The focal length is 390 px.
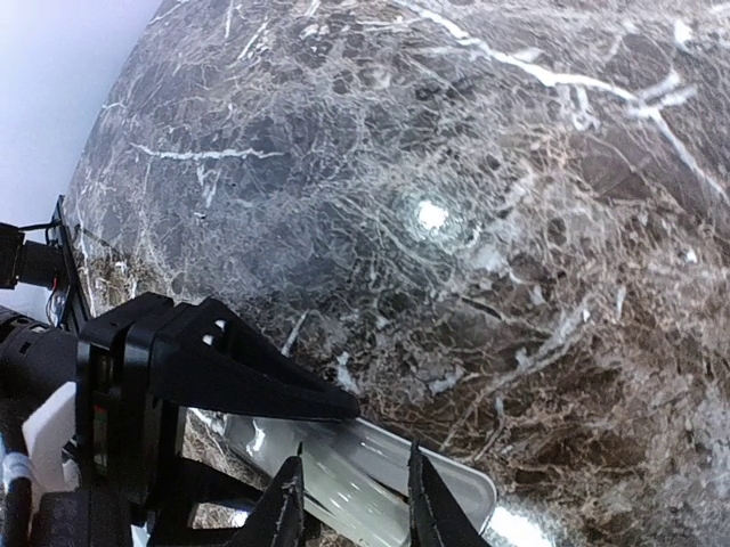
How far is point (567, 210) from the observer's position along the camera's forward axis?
0.128 metres

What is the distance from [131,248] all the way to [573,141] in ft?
1.143

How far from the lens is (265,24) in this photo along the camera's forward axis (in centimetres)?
27.0

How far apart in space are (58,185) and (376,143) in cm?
69.1

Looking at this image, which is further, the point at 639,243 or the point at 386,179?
the point at 386,179

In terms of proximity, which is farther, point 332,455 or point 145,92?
point 145,92

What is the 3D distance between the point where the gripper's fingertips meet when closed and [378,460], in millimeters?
44

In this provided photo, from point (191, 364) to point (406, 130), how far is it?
13.7cm

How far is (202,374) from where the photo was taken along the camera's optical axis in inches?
4.39

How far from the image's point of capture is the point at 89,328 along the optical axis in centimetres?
10.3

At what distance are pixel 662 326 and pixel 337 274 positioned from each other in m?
0.138

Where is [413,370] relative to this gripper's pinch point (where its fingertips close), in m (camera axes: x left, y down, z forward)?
(-0.023, -0.013, 0.059)

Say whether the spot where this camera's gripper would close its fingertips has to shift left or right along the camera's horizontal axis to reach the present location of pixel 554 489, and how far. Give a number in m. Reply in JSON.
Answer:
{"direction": "right", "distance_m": 0.071}

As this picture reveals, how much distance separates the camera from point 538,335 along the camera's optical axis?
127mm

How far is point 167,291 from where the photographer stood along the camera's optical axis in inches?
10.54

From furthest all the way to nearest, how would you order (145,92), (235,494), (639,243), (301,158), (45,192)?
1. (45,192)
2. (145,92)
3. (301,158)
4. (235,494)
5. (639,243)

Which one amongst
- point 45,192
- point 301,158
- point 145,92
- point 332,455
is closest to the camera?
point 332,455

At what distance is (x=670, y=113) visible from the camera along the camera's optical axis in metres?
0.107

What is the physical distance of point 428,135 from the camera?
0.167 meters

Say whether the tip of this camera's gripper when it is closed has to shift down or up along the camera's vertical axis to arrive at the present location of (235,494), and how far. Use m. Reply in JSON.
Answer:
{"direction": "down", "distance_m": 0.054}

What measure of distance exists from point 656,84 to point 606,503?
0.522 feet

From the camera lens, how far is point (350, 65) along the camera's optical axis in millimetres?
204

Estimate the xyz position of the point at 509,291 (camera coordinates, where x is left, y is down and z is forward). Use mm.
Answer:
(-57, 6, 136)

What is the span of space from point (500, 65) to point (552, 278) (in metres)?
0.100

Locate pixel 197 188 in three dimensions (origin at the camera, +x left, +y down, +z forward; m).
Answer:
(0.115, -0.063, 0.267)

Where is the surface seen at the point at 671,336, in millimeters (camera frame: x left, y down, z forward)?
(-106, 21, 100)

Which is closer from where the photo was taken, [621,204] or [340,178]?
[621,204]
